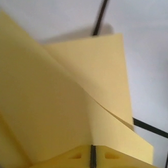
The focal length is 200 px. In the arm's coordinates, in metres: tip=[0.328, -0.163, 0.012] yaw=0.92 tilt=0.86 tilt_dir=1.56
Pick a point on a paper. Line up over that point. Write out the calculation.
Paper: at (41, 111)
Where the gripper would land: (85, 152)
Error right in the picture ≈ -0.024 m
Error up in the picture ≈ 0.022 m
Picture right, in the arm's axes = (cos(yaw), sin(yaw)) = (cos(0.92), sin(0.92)) = (0.606, 0.796)
Picture up, in the arm's axes = (-sin(yaw), cos(yaw)) = (-0.796, 0.606)
Move = error right · picture right + error up · picture up = -0.024 · (0.606, 0.796) + 0.022 · (-0.796, 0.606) = (-0.032, -0.006) m
New position = tip + move = (0.328, -0.163) + (-0.032, -0.006) = (0.296, -0.169) m
Length of the move = √((-0.032)² + (-0.006)²) = 0.033 m
Lined up before the move (within 0.02 m)? 0.033 ≥ 0.02, so no
